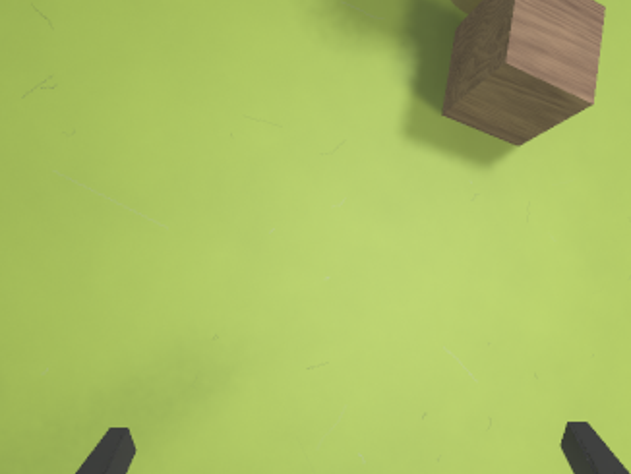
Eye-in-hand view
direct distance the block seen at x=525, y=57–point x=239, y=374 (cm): 17.2
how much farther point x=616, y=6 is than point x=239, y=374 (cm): 11.5
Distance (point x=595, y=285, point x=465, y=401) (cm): 10.2
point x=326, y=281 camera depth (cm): 21.9
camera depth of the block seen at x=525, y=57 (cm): 21.9
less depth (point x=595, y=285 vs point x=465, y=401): point x=465, y=401
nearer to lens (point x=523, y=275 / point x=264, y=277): point x=264, y=277
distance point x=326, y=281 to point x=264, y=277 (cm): 2.7
